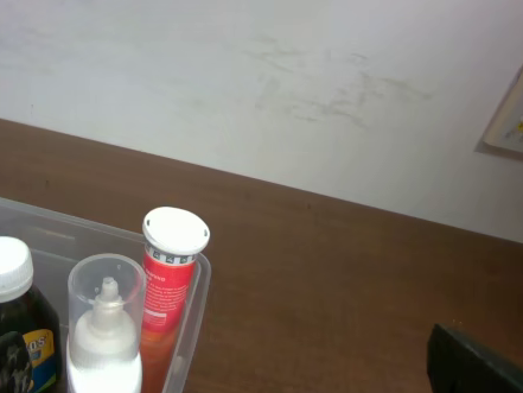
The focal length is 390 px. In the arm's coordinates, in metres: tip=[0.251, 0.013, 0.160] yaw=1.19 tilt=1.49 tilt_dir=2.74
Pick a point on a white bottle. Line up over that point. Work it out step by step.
White bottle: pixel (104, 372)
Going straight down, the gripper lands: below the picture
Offset right in the picture: about -0.033 m
Offset up in the picture: about 0.045 m
Picture right, in the arm's axes = (cos(yaw), sin(yaw)) = (cos(1.19), sin(1.19)) = (0.372, 0.928)
Picture up, in the arm's axes = (-sin(yaw), cos(yaw)) = (-0.928, 0.372)
Move = offset right * picture right + offset up * picture up = -0.033 * (0.372, 0.928) + 0.045 * (-0.928, 0.372) = (-0.054, -0.014) m
New position = tip + move = (0.251, 0.013) + (-0.054, -0.014) = (0.197, -0.001) m
Length of the move = sqrt((-0.054)^2 + (-0.014)^2) = 0.056 m
Lined up before moving (within 0.02 m)? 0.056 >= 0.02, so no
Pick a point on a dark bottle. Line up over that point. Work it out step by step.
Dark bottle: pixel (12, 308)
Going straight down, the gripper lands: below the picture
Offset right in the picture: about -0.089 m
Offset up in the picture: about 0.083 m
Picture right, in the arm's axes = (cos(yaw), sin(yaw)) = (cos(1.19), sin(1.19)) = (0.372, 0.928)
Picture up, in the arm's axes = (-sin(yaw), cos(yaw)) = (-0.928, 0.372)
Move = offset right * picture right + offset up * picture up = -0.089 * (0.372, 0.928) + 0.083 * (-0.928, 0.372) = (-0.110, -0.052) m
New position = tip + move = (0.251, 0.013) + (-0.110, -0.052) = (0.141, -0.039) m
Length of the move = sqrt((-0.110)^2 + (-0.052)^2) = 0.122 m
Lined up before moving (within 0.02 m)? 0.122 >= 0.02, so no
